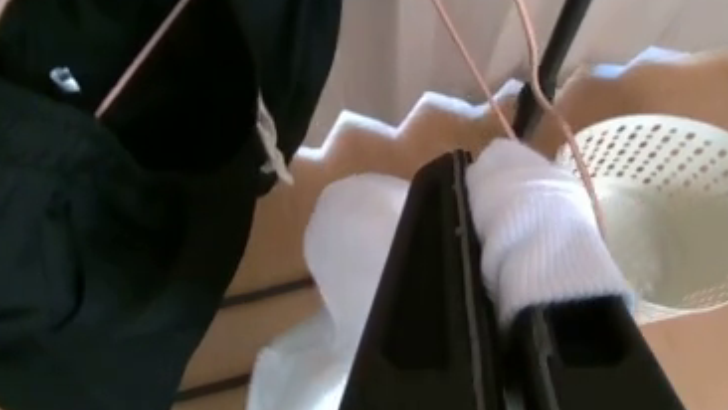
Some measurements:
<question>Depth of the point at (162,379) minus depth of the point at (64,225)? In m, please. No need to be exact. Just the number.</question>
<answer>0.26</answer>
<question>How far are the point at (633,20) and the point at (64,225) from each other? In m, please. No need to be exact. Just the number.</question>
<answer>1.31</answer>
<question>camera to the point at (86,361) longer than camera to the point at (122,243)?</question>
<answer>Yes.</answer>
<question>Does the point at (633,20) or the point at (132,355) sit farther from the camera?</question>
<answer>point at (633,20)</answer>
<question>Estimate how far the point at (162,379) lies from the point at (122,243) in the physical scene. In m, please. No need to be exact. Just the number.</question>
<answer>0.27</answer>
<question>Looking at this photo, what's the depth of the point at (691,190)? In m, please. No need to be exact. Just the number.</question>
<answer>1.33</answer>
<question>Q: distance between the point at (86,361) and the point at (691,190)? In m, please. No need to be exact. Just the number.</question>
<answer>1.22</answer>
